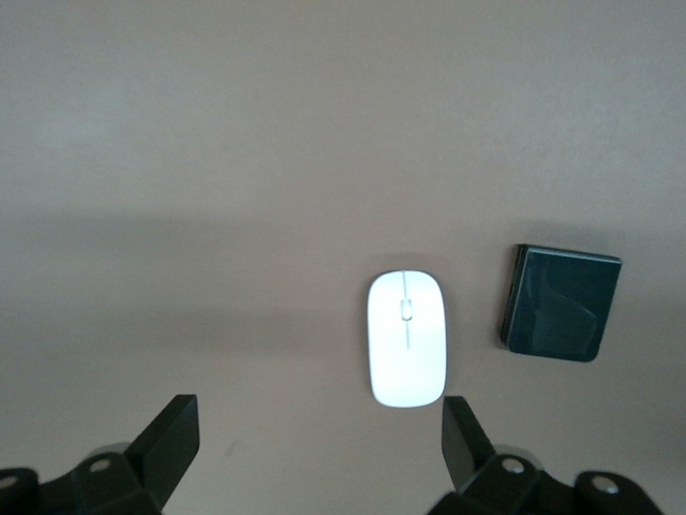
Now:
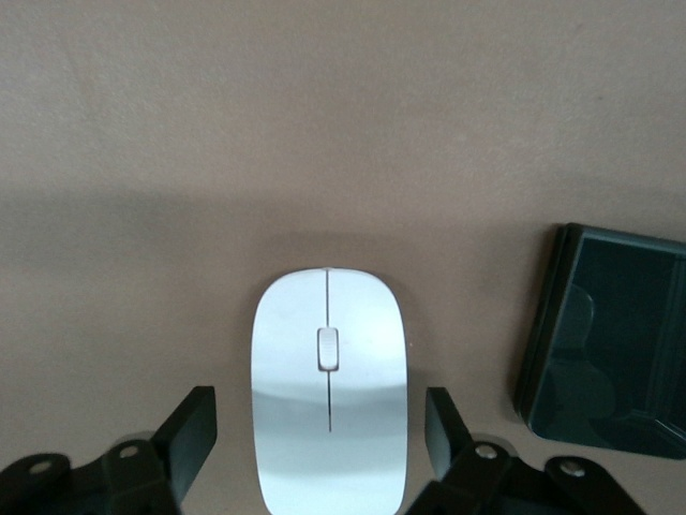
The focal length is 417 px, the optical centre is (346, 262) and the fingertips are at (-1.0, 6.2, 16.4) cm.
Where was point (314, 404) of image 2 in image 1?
[399, 335]
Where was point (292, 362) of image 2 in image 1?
[388, 317]
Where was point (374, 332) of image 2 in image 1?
[428, 301]
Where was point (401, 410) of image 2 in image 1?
[443, 343]
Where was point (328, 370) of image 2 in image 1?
[406, 320]
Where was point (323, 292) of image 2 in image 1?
[402, 282]
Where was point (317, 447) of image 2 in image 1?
[402, 355]
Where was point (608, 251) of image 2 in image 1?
[544, 259]
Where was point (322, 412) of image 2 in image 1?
[403, 338]
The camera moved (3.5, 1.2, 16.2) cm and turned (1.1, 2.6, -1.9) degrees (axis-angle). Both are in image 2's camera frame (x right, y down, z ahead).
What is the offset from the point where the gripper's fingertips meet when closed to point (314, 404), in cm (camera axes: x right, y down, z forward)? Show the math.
Same point in image 1: (399, 335)
Lens distortion: small
With the camera's turn undone = (399, 335) rotated by (-1.1, -2.6, 1.9) degrees = (377, 344)
Disparity in x = 377 - 314 = 63 px
Pixels from centre = 377 - 346 = 31 px
Depth = (focal length * move right - pixels from centre * move ahead) / disparity = (417 * 3.5 - 31 * 16.2) / 63 = (1459.5 - 502.2) / 63 = 957.3 / 63 = 15.2 cm
Right of the camera = (x - centre x) * depth / focal length = (314 - 346) * 15.2 / 417 = -1.2 cm
Down from the camera = (y - centre y) * depth / focal length = (404 - 262) * 15.2 / 417 = 5.2 cm
From the fingertips = (right, down, depth) - fingertips = (-1.2, 5.2, 15.2) - (-1.0, 6.2, 16.4) = (-0.2, -1.0, -1.2) cm
Between the fingers? maybe
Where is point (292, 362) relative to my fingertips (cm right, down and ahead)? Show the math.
Same point in image 1: (388, 317)
Lens distortion: small
With the camera's turn undone = (388, 317) rotated by (-1.1, -2.6, 1.9) degrees = (367, 326)
Disparity in x = 367 - 292 = 75 px
Pixels from centre = 367 - 346 = 21 px
Depth = (focal length * move right - pixels from centre * move ahead) / disparity = (417 * 3.5 - 21 * 16.2) / 75 = (1459.5 - 340.2) / 75 = 1119.3 / 75 = 14.9 cm
Right of the camera = (x - centre x) * depth / focal length = (292 - 346) * 14.9 / 417 = -1.9 cm
Down from the camera = (y - centre y) * depth / focal length = (362 - 262) * 14.9 / 417 = 3.6 cm
From the fingertips = (right, down, depth) - fingertips = (-1.9, 3.6, 14.9) - (-1.0, 6.2, 16.4) = (-0.9, -2.6, -1.5) cm
Between the fingers? no
